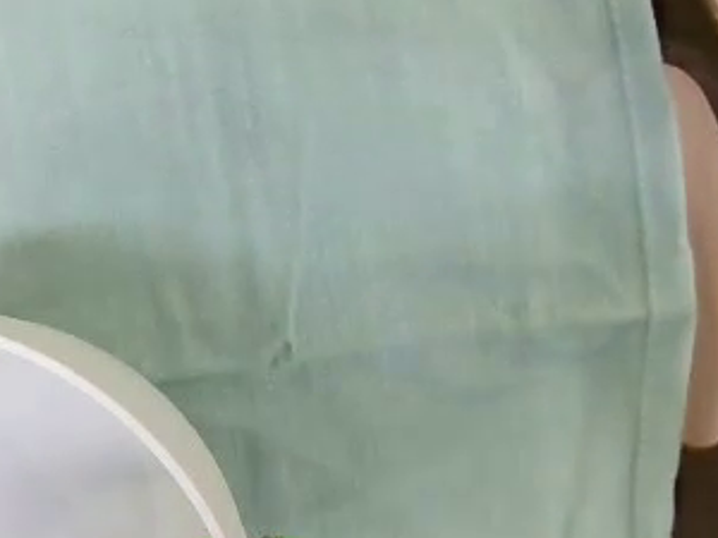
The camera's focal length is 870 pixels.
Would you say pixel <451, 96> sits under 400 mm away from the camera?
Yes.
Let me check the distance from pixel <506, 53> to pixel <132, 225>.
Roughly 89 mm.
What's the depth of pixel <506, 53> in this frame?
Roughly 176 mm.
